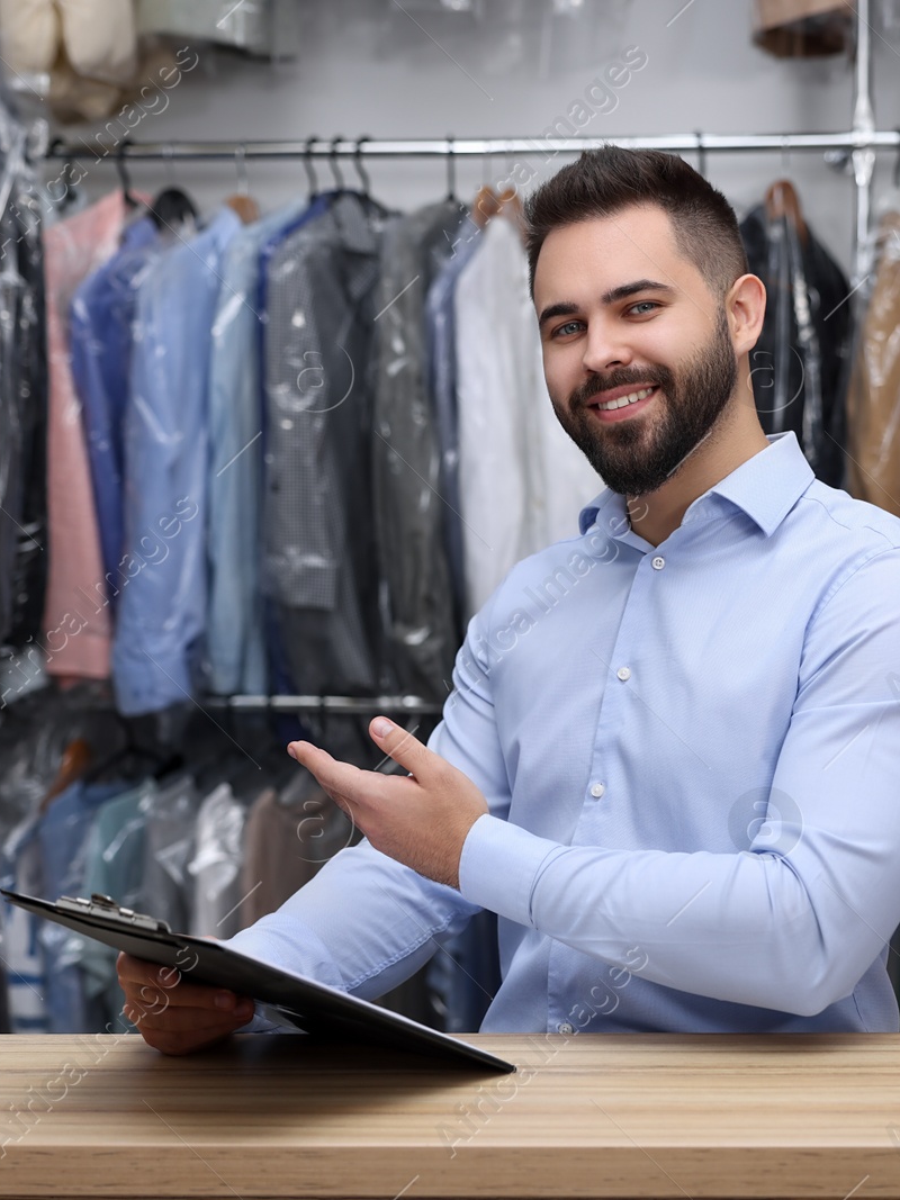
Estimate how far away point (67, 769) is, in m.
2.543
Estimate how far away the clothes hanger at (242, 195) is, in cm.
252.5
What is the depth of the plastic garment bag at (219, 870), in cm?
228.1
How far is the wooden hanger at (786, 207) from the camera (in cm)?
230.3
